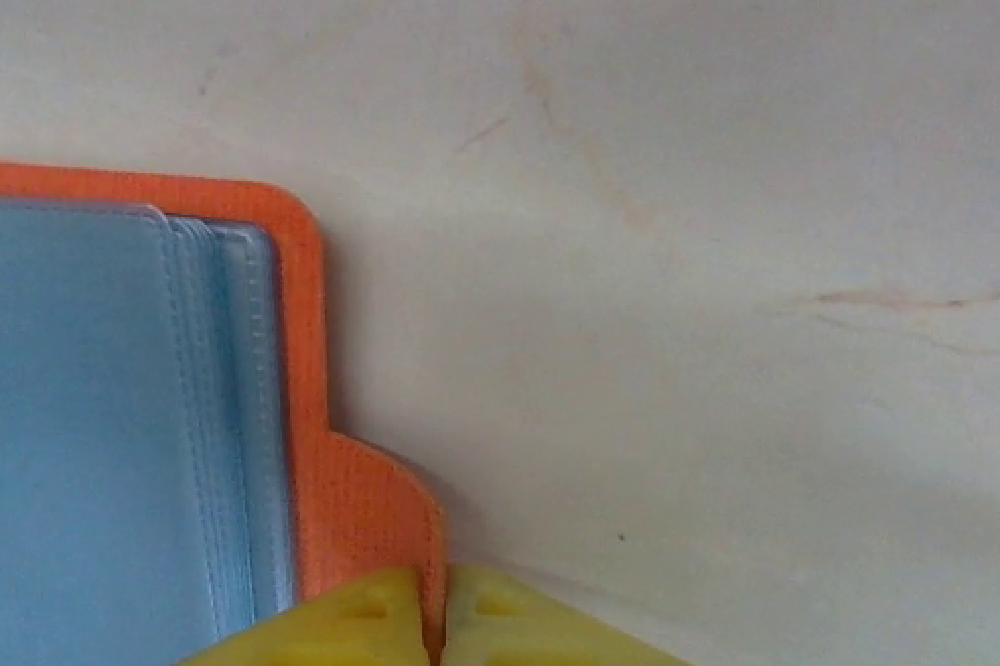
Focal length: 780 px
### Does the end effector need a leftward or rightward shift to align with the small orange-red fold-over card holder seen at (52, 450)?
left

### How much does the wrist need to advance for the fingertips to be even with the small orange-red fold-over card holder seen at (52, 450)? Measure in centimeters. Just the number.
1.7

